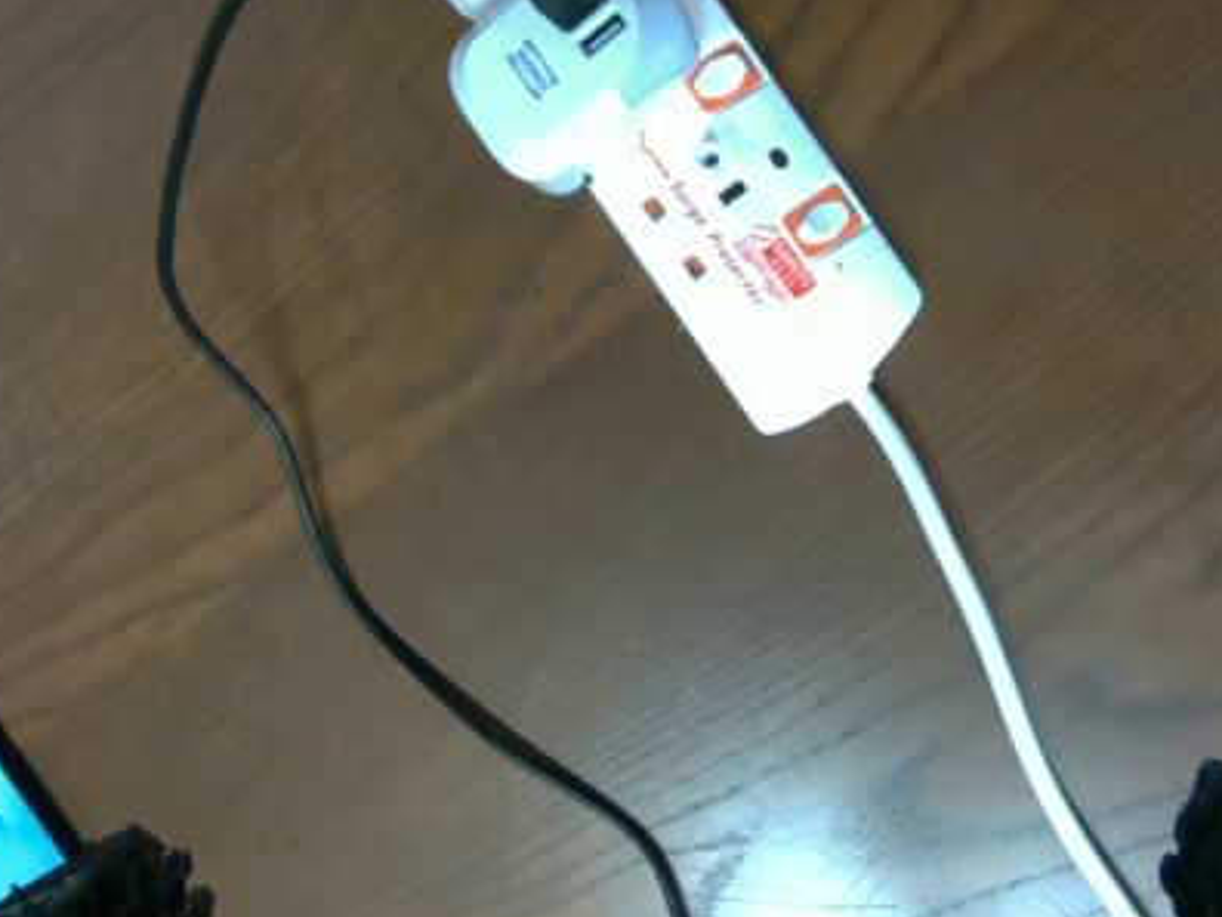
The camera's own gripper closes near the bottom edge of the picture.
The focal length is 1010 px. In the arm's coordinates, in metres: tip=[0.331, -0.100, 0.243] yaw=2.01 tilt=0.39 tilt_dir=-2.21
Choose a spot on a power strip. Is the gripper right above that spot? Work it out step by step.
Power strip: pixel (729, 202)
Where the gripper would land: (782, 561)
Error right in the image ~ -0.017 m
Error up in the image ~ 0.115 m
Image right, in the arm's axes = (cos(yaw), sin(yaw)) = (cos(2.01), sin(2.01)) = (-0.425, 0.905)
Image up, in the arm's axes = (-sin(yaw), cos(yaw)) = (-0.905, -0.425)
Move = error right * image right + error up * image up = -0.017 * (-0.425, 0.905) + 0.115 * (-0.905, -0.425) = (-0.097, -0.064) m
Goal = tip + move = (0.331, -0.100) + (-0.097, -0.064) = (0.234, -0.164) m
Length of the move = sqrt((-0.097)**2 + (-0.064)**2) = 0.116 m
Lined up (within 0.02 m)? 0.116 >= 0.02, so no
